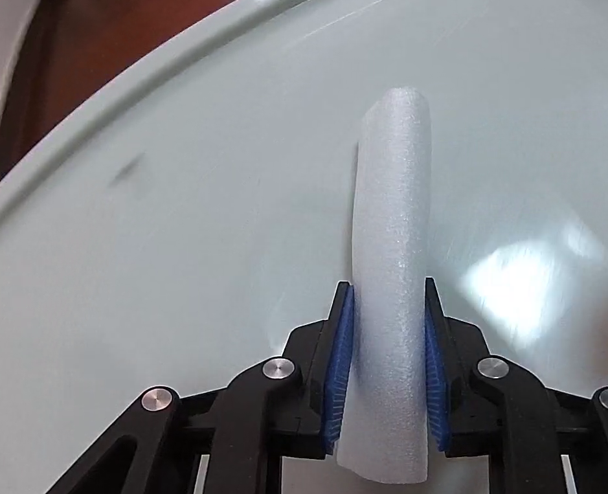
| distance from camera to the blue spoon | not visible |
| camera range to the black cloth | can't see any black cloth |
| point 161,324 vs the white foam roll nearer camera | the white foam roll |
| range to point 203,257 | 16 cm |
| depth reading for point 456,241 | 13 cm |
